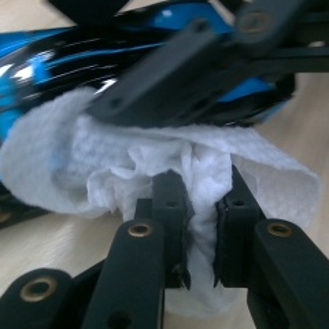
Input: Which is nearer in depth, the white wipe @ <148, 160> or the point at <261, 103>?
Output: the white wipe @ <148, 160>
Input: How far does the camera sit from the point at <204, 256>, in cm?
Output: roughly 7.2 centimetres
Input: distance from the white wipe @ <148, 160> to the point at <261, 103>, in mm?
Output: roughly 50 millimetres
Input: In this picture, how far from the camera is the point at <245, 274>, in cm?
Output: roughly 6.8 centimetres
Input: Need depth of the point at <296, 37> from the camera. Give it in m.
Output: roughly 0.067 metres
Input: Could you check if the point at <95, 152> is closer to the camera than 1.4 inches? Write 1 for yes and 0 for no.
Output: 0
